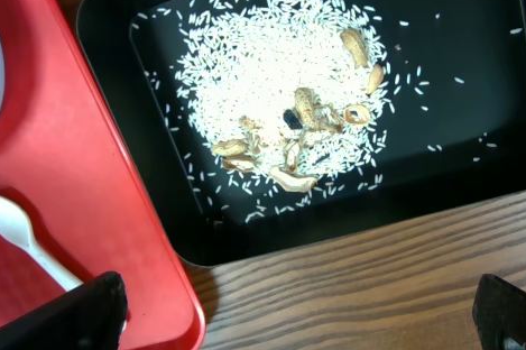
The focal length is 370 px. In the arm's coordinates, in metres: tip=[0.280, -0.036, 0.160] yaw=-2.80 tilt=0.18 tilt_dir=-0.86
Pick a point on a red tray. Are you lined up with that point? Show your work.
Red tray: pixel (49, 159)
Spot straight below the gripper: (316, 147)
Gap right in the image: about -0.207 m
Gap up in the image: about -0.017 m
Image right, in the arm's axes = (cos(yaw), sin(yaw)) = (cos(-2.80), sin(-2.80)) = (-0.942, -0.335)
Image up, in the arm's axes = (-sin(yaw), cos(yaw)) = (0.335, -0.942)
Move = gap right * image right + gap up * image up = -0.207 * (-0.942, -0.335) + (-0.017) * (0.335, -0.942) = (0.189, 0.085) m
New position = tip + move = (0.280, -0.036) + (0.189, 0.085) = (0.469, 0.049) m
Length of the move = sqrt(0.189^2 + 0.085^2) = 0.207 m
Lined up (within 0.02 m)? 0.207 >= 0.02, so no
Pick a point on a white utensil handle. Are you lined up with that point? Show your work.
White utensil handle: pixel (47, 259)
Spot straight below the gripper: (316, 147)
Gap right in the image: about -0.217 m
Gap up in the image: about -0.099 m
Image right, in the arm's axes = (cos(yaw), sin(yaw)) = (cos(-2.80), sin(-2.80)) = (-0.942, -0.335)
Image up, in the arm's axes = (-sin(yaw), cos(yaw)) = (0.335, -0.942)
Move = gap right * image right + gap up * image up = -0.217 * (-0.942, -0.335) + (-0.099) * (0.335, -0.942) = (0.171, 0.166) m
New position = tip + move = (0.280, -0.036) + (0.171, 0.166) = (0.451, 0.130) m
Length of the move = sqrt(0.171^2 + 0.166^2) = 0.238 m
Lined up (within 0.02 m)? 0.238 >= 0.02, so no
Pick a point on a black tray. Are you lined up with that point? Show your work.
Black tray: pixel (520, 106)
Spot straight below the gripper: (316, 147)
Gap right in the image: about 0.133 m
Gap up in the image: about 0.031 m
Image right, in the arm's axes = (cos(yaw), sin(yaw)) = (cos(-2.80), sin(-2.80)) = (-0.942, -0.335)
Image up, in the arm's axes = (-sin(yaw), cos(yaw)) = (0.335, -0.942)
Move = gap right * image right + gap up * image up = 0.133 * (-0.942, -0.335) + 0.031 * (0.335, -0.942) = (-0.115, -0.074) m
New position = tip + move = (0.280, -0.036) + (-0.115, -0.074) = (0.165, -0.110) m
Length of the move = sqrt((-0.115)^2 + (-0.074)^2) = 0.137 m
Lined up (within 0.02 m)? 0.137 >= 0.02, so no
